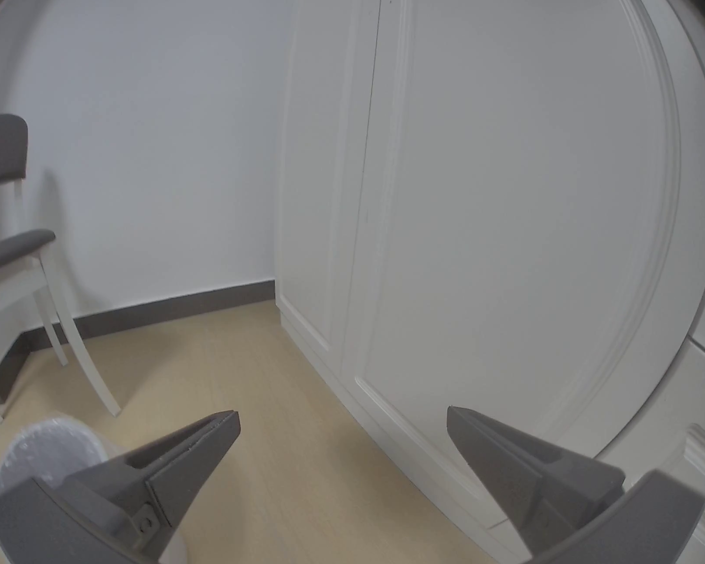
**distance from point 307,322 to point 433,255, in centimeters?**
40.6 centimeters

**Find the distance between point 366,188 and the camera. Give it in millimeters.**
323 millimeters

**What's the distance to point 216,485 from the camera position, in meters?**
0.271 meters

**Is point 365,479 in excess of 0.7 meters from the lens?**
No

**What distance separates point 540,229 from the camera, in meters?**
0.160 meters

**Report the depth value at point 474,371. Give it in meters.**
0.223 meters

